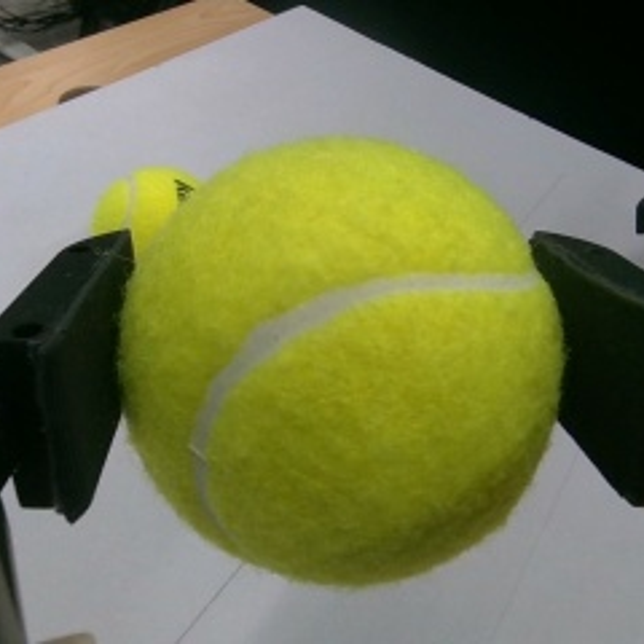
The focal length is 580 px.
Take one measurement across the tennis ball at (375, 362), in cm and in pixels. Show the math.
Physical size ≈ 6.7 cm
Edge pixels: (122, 362), (562, 362)
Apparent size = 562 − 122 = 440 px
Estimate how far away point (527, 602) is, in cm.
23.5
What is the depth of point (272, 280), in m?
0.076
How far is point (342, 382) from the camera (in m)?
0.073
